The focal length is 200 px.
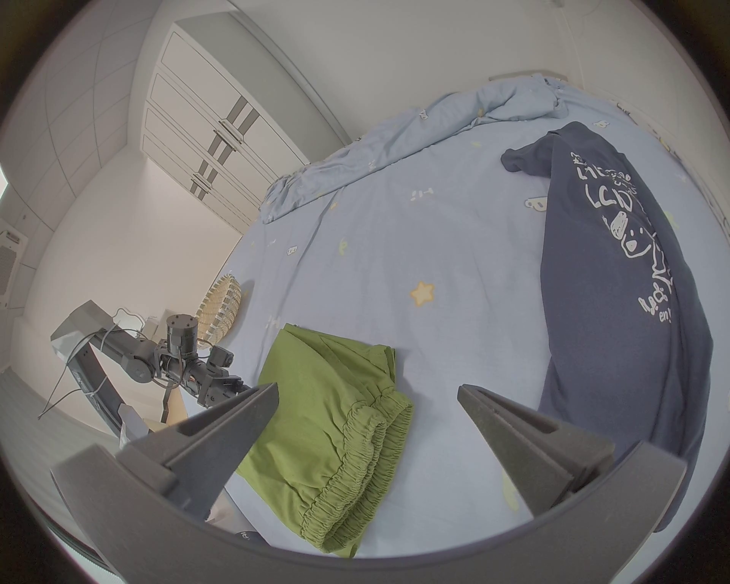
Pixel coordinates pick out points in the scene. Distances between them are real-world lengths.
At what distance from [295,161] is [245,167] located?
1.608 feet

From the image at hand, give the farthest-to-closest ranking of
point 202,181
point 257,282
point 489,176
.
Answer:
point 202,181 → point 257,282 → point 489,176

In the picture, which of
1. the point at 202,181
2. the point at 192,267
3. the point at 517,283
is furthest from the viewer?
the point at 192,267

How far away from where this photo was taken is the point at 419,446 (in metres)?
0.166

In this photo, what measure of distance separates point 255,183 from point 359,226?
5.054 feet

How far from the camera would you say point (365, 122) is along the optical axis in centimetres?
124.5

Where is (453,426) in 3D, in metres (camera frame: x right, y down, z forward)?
(0.088, 0.133, 0.161)

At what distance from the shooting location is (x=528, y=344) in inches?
6.28

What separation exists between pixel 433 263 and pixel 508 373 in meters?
0.174

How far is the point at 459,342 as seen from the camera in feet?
0.666

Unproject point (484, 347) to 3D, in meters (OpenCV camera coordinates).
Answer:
(0.127, 0.059, 0.185)

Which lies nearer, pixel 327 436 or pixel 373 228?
pixel 327 436

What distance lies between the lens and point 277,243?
26.96 inches

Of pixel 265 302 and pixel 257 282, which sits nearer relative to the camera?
pixel 265 302

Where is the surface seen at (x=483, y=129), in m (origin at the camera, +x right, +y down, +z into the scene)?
(0.335, -0.459, 0.402)

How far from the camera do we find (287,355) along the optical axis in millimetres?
260

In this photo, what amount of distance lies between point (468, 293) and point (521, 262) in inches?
3.14

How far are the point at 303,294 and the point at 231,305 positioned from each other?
29.2cm

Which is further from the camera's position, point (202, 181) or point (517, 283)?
point (202, 181)

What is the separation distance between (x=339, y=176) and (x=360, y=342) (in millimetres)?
634

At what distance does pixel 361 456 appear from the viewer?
14.8 centimetres

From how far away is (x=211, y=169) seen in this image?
1.305 meters

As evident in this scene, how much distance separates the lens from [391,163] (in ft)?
1.770
